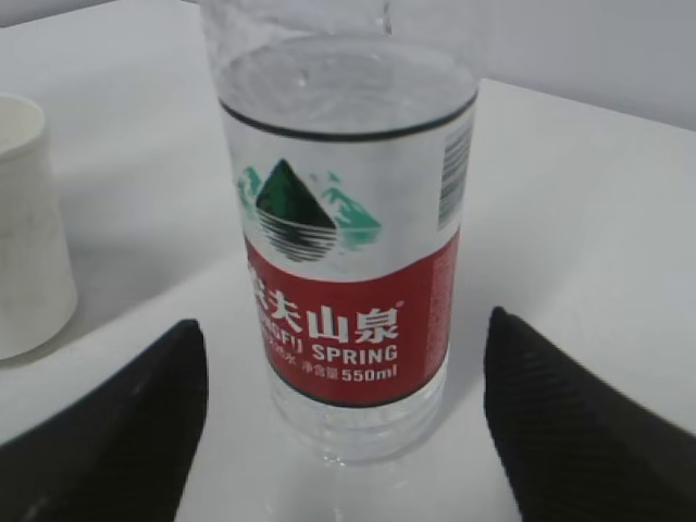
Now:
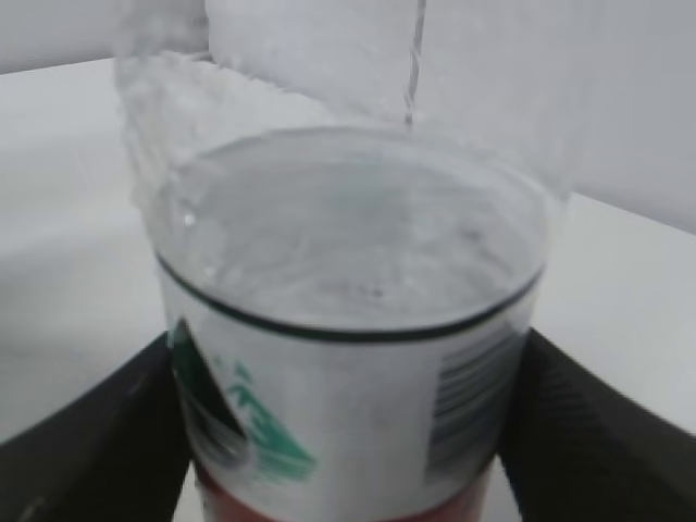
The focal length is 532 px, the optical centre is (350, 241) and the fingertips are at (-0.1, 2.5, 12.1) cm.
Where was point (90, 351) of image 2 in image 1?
[168, 244]
